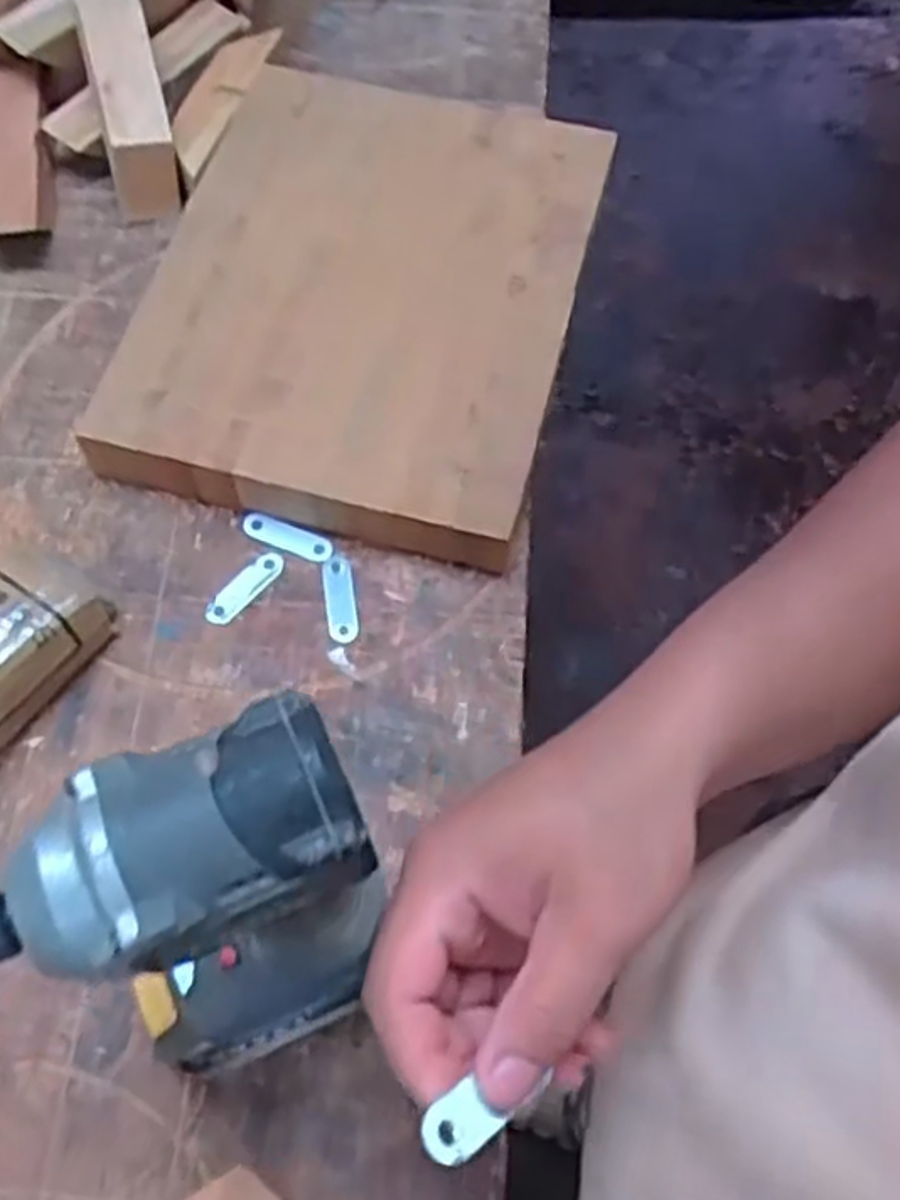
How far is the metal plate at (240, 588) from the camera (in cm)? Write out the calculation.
Edges: (208, 622), (281, 555)
Real size: about 5.7 cm
Apparent size = sqrt((281 - 208)^2 + (622 - 555)^2) = 99 px
Focal length: about 1050 px
Distance = focal length * real size / apparent size = 1050 * 5.7 / 99 = 60.5 cm
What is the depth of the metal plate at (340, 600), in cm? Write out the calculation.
Edges: (334, 555), (346, 645)
Real size: about 5.1 cm
Apparent size = sqrt((346 - 334)^2 + (645 - 555)^2) = 91 px
Distance = focal length * real size / apparent size = 1050 * 5.1 / 91 = 58.8 cm
